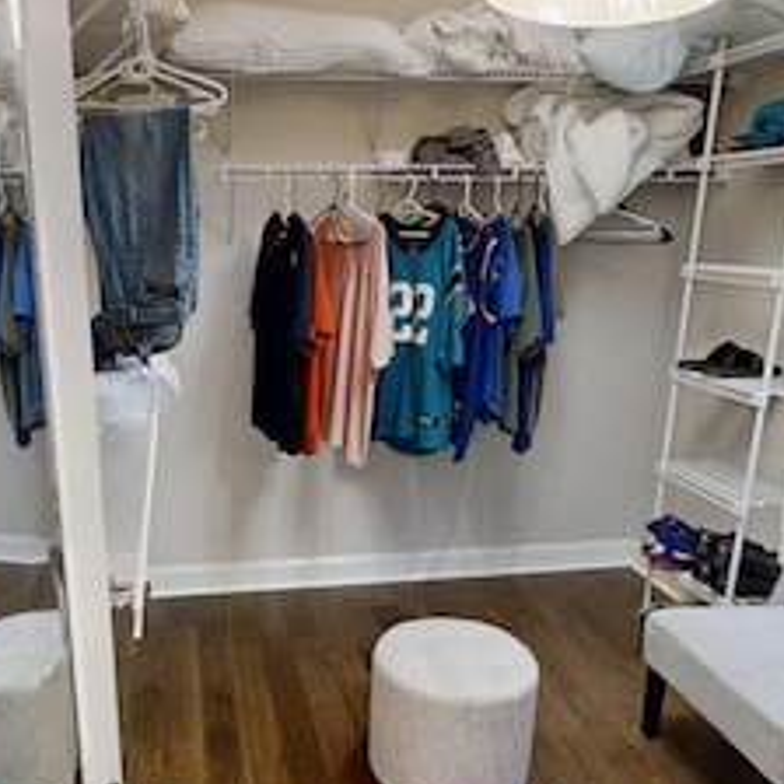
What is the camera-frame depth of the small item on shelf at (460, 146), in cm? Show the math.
Edge pixels: (409, 151), (500, 162)
Real span across the line of sight ≈ 32.4 cm
Span in pixels = sqrt((500 - 409)^2 + (162 - 151)^2) = 92 px
Focal length ≈ 860 px
Depth = focal length * real span / span in pixels = 860 * 32.4 / 92 = 302.9 cm
